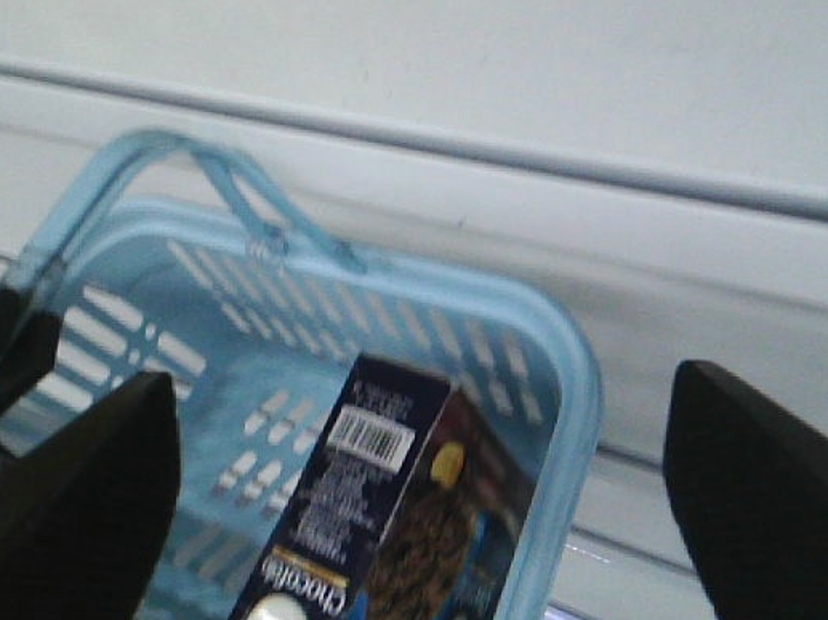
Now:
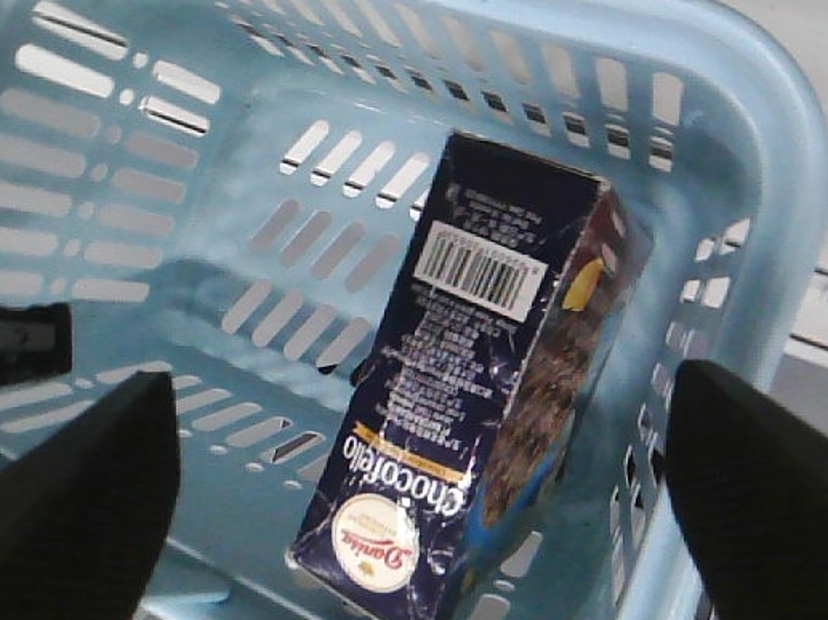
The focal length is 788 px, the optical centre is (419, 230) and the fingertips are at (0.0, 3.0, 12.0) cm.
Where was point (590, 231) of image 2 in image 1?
[447, 414]
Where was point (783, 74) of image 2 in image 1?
[569, 330]
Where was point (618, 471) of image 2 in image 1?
out of view
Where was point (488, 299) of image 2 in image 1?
[374, 454]
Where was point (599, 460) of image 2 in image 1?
out of view
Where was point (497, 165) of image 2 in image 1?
[387, 369]
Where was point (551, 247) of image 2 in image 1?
[419, 420]
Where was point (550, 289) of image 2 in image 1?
[417, 449]
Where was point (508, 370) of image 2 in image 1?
[385, 508]
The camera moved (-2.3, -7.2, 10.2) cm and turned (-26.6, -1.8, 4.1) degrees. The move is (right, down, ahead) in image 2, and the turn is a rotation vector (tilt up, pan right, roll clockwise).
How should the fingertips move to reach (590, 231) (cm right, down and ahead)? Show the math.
Same point in image 1: (447, 414)
Lens distortion: small
Without the rotation = (447, 414) rotated by (26.6, 1.8, -4.1) degrees = (472, 38)
Disparity in y = 38 - 231 = -193 px
Pixels from centre = 38 - 230 = -192 px
Depth = (focal length · move down - pixels from centre · move ahead) / disparity = (788 · (-7.2) - (-192) · 10.2) / (-193) = (-5673.6 - (-1958.4)) / (-193) = -3715.2 / (-193) = 19.2 cm
Right of the camera = (x - centre x) · depth / focal length = (590 - 419) · 19.2 / 788 = 4.2 cm
Down from the camera = (y - centre y) · depth / focal length = (231 - 230) · 19.2 / 788 = 0.0 cm
Offset = (right, down, depth) - fingertips = (4.2, 0.0, 19.2) - (0.0, 3.0, 12.0) = (4.2, -3.0, 7.2) cm
Would the fingertips close on that exact spot? no
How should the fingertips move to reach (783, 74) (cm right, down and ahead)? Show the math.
Same point in image 1: (569, 330)
Lens distortion: small
Without the rotation = (569, 330) rotated by (26.6, 1.8, -4.1) degrees = (598, -60)
Disparity in x = 598 - 783 = -185 px
Pixels from centre = 598 - 419 = 179 px
Depth = (focal length · move right - pixels from centre · move ahead) / disparity = (788 · (-2.3) - 179 · 10.2) / (-185) = (-1812.4 - 1825.8) / (-185) = -3638.2 / (-185) = 19.7 cm
Right of the camera = (x - centre x) · depth / focal length = (783 - 419) · 19.7 / 788 = 9.1 cm
Down from the camera = (y - centre y) · depth / focal length = (74 - 230) · 19.7 / 788 = -3.9 cm
Offset = (right, down, depth) - fingertips = (9.1, -3.9, 19.7) - (0.0, 3.0, 12.0) = (9.1, -6.9, 7.7) cm
Would the fingertips close on that exact spot? no
